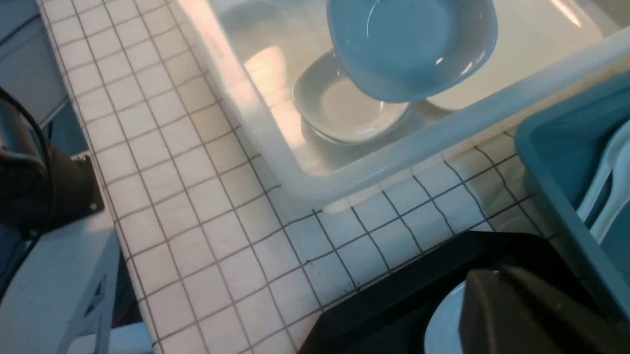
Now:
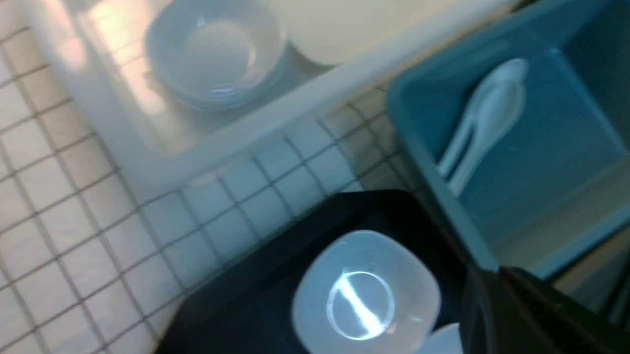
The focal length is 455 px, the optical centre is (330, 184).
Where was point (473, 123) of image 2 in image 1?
[611, 172]
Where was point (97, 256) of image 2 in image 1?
[247, 265]
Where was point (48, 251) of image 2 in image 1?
[211, 255]
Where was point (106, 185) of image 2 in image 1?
[257, 205]
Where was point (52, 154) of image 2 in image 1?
[215, 176]
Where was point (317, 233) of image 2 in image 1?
[443, 267]
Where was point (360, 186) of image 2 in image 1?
[489, 227]
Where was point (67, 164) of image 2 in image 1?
[225, 185]
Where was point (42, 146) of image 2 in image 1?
[208, 169]
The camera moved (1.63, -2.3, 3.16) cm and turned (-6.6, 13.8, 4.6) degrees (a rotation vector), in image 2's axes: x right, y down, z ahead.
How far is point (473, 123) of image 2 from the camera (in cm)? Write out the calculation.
Same point in image 1: (611, 172)
Lens distortion: small
Corrected for the turn = (611, 172) rotated by (6.6, -13.8, -4.6) degrees = (476, 107)
Shift in y = 107 - 123 = -16 px
Pixels from centre = 107 - 184 = -77 px
Depth = (focal length * move down - pixels from centre * move ahead) / shift = (455 * (-2.3) - (-77) * 3.16) / (-16) = (-1046.5 - (-243.32)) / (-16) = -803.18 / (-16) = 50.2 cm
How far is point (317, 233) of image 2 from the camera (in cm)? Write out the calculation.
Same point in image 1: (443, 267)
Lens distortion: small
Corrected for the turn = (443, 267) rotated by (6.6, -13.8, -4.6) degrees = (334, 207)
Shift in y = 207 - 233 = -26 px
Pixels from centre = 207 - 184 = 23 px
Depth = (focal length * move down - pixels from centre * move ahead) / shift = (455 * (-2.3) - 23 * 3.16) / (-26) = (-1046.5 - 72.68) / (-26) = -1119.18 / (-26) = 43.0 cm
